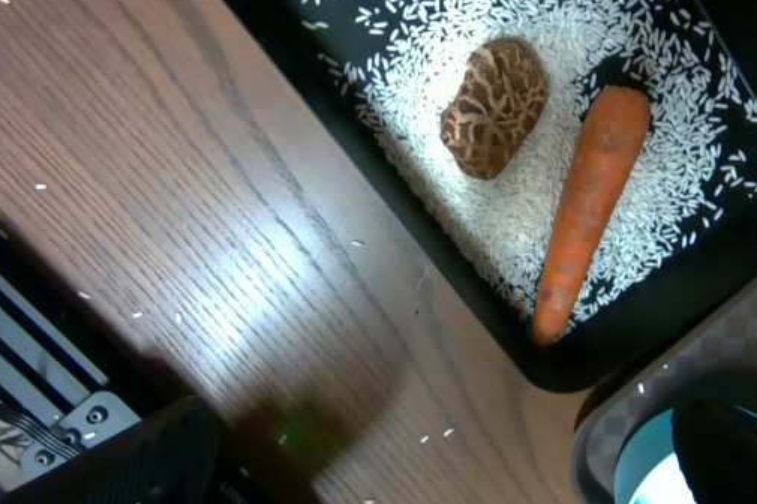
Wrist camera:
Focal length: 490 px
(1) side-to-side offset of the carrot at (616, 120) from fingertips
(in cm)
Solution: Right by 7.8 cm
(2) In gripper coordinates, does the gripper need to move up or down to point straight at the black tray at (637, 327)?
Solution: Down
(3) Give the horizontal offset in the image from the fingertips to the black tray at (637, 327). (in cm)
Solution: Right by 10.3 cm
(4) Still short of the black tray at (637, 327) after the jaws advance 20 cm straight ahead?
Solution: Nope
